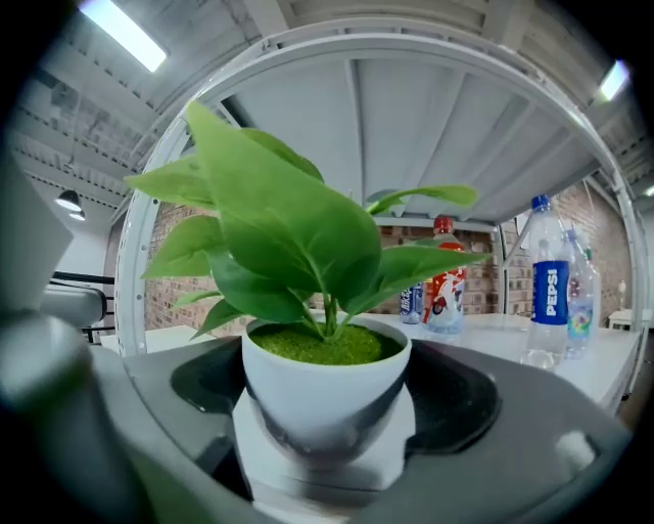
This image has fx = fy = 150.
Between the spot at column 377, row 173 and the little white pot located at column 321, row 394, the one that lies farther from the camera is the spot at column 377, row 173.
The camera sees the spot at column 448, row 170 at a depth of 12.2 inches.
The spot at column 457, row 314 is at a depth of 6.4 inches.
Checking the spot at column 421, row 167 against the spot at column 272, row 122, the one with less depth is the spot at column 272, row 122.
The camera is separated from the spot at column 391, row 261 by 2.8 inches.
